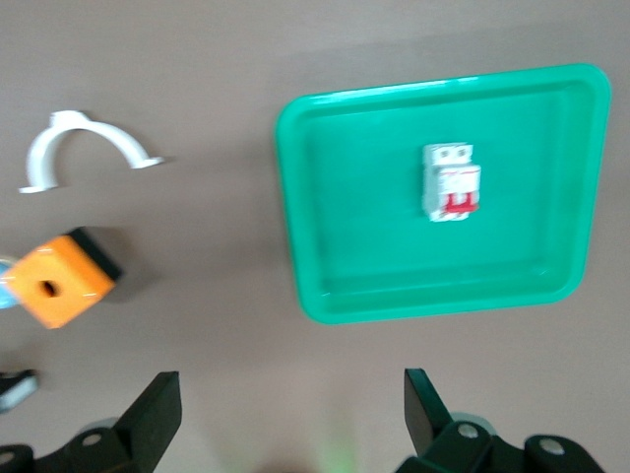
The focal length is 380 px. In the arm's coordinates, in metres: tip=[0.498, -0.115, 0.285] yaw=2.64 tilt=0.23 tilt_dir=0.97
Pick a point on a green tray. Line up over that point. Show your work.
Green tray: pixel (372, 260)
Spot straight below the gripper: (310, 204)
Error right in the picture ≈ 0.074 m
Error up in the picture ≈ -0.072 m
Picture right, in the arm's axes = (cos(yaw), sin(yaw)) = (cos(2.64), sin(2.64)) = (-0.877, 0.481)
Picture up, in the arm's axes = (-sin(yaw), cos(yaw)) = (-0.481, -0.877)
Move = error right * picture right + error up * picture up = 0.074 * (-0.877, 0.481) + (-0.072) * (-0.481, -0.877) = (-0.030, 0.099) m
Goal = tip + move = (0.498, -0.115) + (-0.030, 0.099) = (0.468, -0.016) m
Length of the move = sqrt((-0.030)^2 + 0.099^2) = 0.103 m
Lined up already (within 0.02 m)? 0.103 >= 0.02, so no
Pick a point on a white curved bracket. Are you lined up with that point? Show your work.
White curved bracket: pixel (69, 120)
Spot straight below the gripper: (310, 204)
Error right in the picture ≈ -0.249 m
Error up in the picture ≈ 0.096 m
Picture right, in the arm's axes = (cos(yaw), sin(yaw)) = (cos(2.64), sin(2.64)) = (-0.877, 0.481)
Picture up, in the arm's axes = (-sin(yaw), cos(yaw)) = (-0.481, -0.877)
Move = error right * picture right + error up * picture up = -0.249 * (-0.877, 0.481) + 0.096 * (-0.481, -0.877) = (0.172, -0.204) m
Goal = tip + move = (0.498, -0.115) + (0.172, -0.204) = (0.670, -0.319) m
Length of the move = sqrt(0.172^2 + (-0.204)^2) = 0.267 m
Lined up (within 0.02 m)? 0.267 >= 0.02, so no
